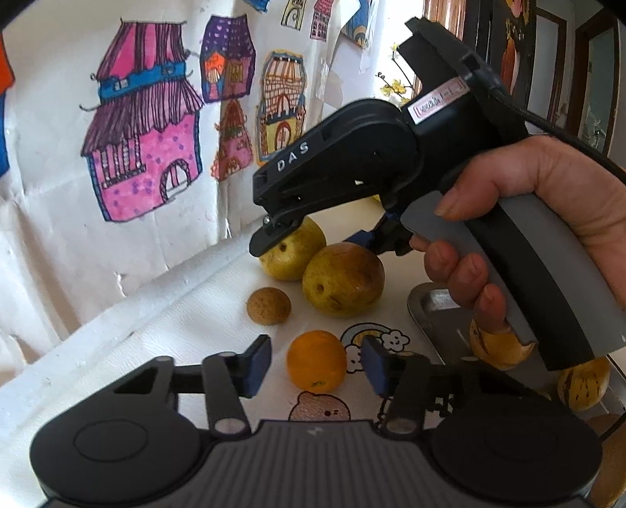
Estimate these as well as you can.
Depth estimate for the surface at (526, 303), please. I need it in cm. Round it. approx. 10 centimeters
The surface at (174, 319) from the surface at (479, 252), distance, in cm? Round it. approx. 19 centimeters
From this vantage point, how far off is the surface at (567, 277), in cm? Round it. approx. 8 centimeters
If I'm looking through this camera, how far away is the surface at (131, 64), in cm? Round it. approx. 10 centimeters
